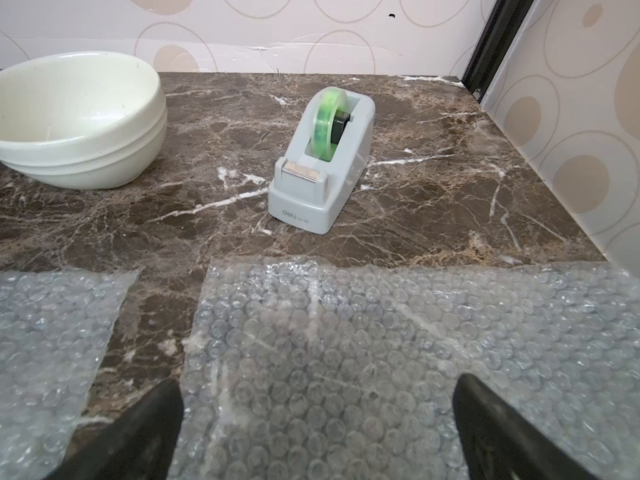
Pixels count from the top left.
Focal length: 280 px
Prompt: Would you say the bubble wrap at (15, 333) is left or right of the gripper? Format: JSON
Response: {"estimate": "left"}

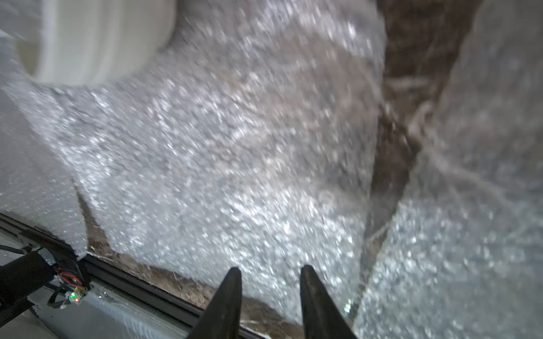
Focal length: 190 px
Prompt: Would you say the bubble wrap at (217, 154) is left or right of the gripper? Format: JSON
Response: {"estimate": "left"}

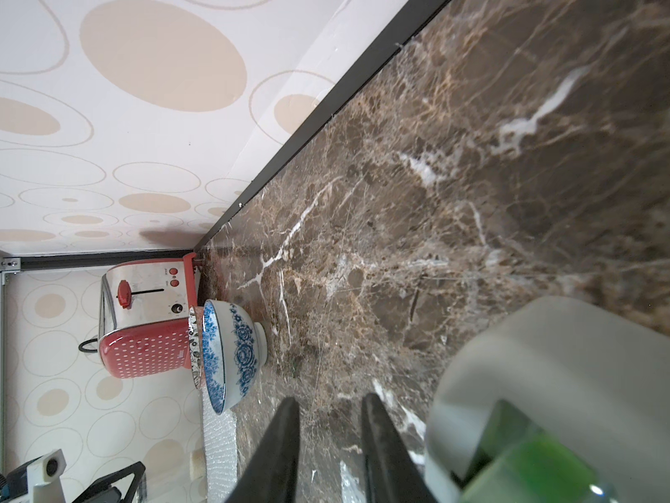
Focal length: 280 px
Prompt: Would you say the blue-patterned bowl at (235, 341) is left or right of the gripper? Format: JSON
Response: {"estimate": "left"}

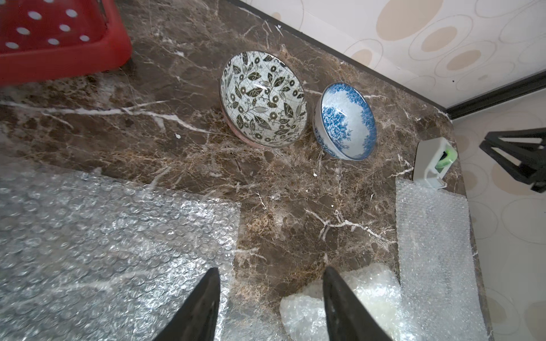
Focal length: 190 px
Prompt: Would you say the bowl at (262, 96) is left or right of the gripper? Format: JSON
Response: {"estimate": "left"}

